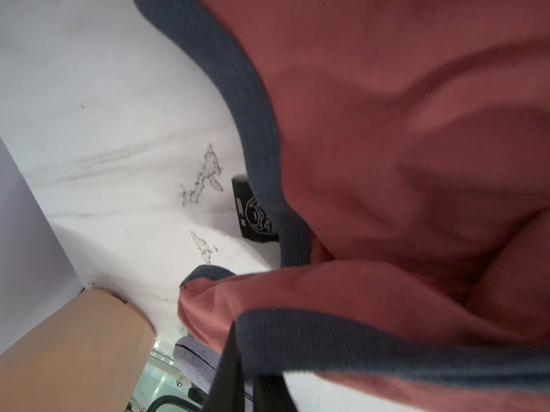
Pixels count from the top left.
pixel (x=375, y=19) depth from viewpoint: 7 centimetres
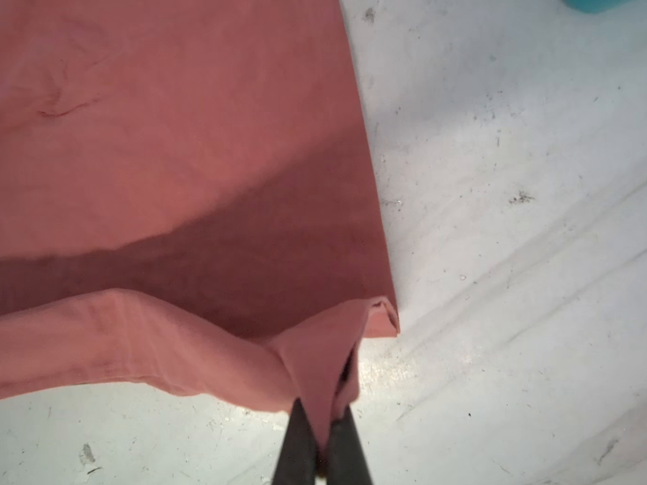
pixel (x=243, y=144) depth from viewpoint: 22 centimetres
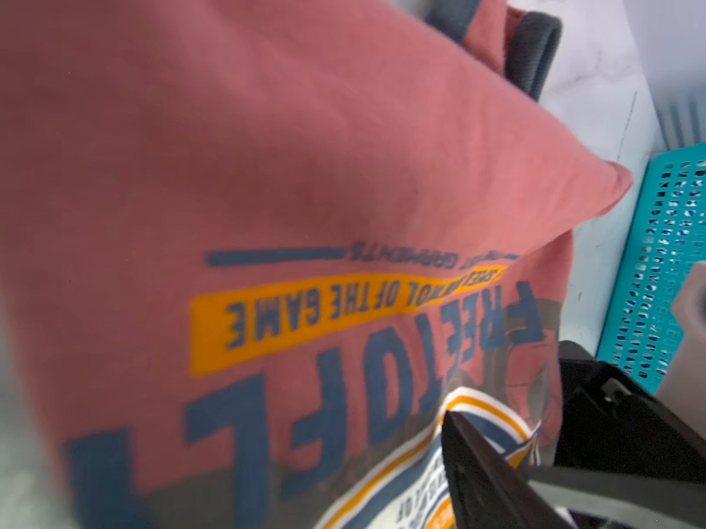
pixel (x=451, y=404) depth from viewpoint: 13 centimetres
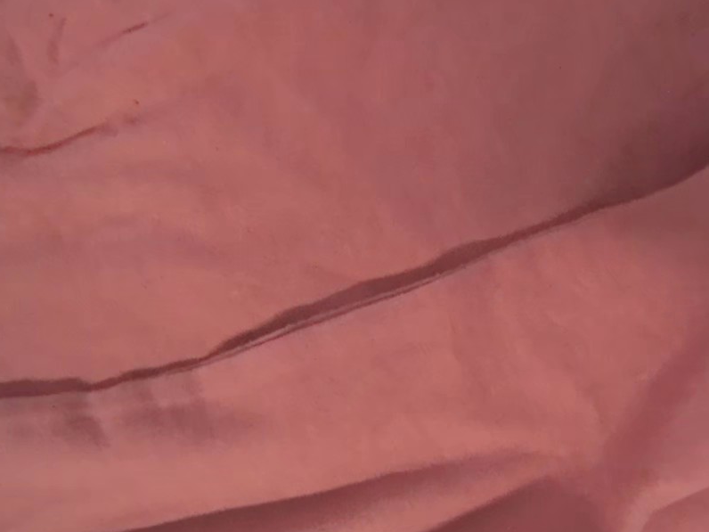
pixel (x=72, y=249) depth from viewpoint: 21 centimetres
